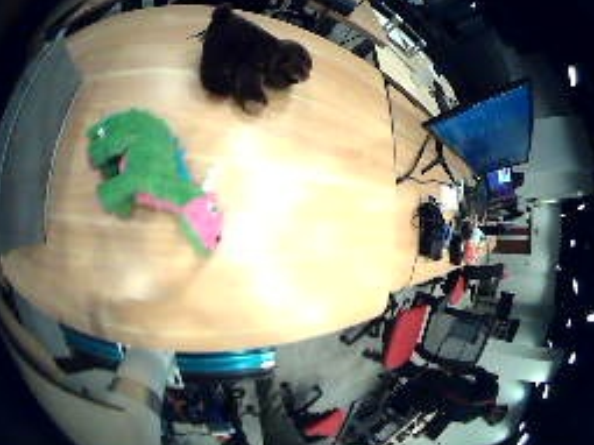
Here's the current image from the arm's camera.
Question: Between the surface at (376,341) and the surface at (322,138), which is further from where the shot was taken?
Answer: The surface at (376,341).

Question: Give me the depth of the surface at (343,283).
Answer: 36.6 cm.

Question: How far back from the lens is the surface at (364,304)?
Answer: 39.8 cm.

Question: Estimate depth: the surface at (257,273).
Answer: 28.7 cm.

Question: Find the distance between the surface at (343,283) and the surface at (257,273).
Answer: 18.8 cm.

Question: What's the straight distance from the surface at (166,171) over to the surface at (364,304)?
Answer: 47.3 cm.

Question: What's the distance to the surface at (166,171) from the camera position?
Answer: 18.3 cm.

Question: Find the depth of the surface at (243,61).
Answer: 19.2 cm.

